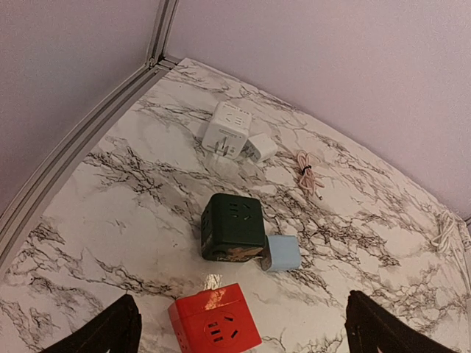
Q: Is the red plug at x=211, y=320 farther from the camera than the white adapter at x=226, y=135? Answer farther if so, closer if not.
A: closer
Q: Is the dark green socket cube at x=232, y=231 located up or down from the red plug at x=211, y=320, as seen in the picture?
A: up
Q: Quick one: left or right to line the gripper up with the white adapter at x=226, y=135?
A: left
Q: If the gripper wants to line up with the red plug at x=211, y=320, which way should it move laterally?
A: left
